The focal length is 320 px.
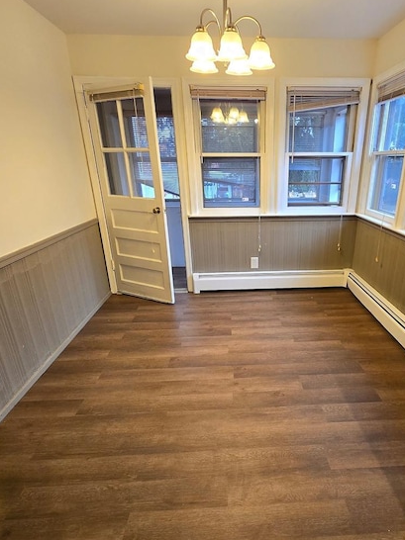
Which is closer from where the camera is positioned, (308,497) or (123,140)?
(308,497)

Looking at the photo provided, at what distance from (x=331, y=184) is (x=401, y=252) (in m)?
1.25

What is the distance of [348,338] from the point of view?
2.49 m

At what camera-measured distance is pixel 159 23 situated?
9.43ft

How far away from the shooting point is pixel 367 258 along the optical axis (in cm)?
312

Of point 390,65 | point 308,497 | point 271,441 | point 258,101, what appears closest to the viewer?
point 308,497

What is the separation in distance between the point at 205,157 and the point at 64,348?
2235 mm

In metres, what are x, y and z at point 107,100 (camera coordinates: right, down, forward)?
(-0.81, -1.50, 3.22)

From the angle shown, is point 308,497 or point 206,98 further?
point 206,98

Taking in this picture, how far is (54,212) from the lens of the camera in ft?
9.12

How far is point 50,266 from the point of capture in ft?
8.69

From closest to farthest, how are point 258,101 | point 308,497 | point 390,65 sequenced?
point 308,497 < point 390,65 < point 258,101

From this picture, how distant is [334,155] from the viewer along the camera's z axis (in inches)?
130

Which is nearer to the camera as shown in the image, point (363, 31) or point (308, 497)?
point (308, 497)

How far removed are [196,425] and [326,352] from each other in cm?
115

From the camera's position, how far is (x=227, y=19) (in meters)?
1.87

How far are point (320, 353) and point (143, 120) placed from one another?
252 centimetres

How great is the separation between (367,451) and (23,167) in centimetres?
273

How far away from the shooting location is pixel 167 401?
2.00 m

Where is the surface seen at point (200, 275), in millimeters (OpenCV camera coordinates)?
(13, 84, 3663)

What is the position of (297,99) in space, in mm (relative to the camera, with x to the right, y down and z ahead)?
(953, -1632, 3206)

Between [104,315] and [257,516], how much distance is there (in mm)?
2393

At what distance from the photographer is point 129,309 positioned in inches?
133
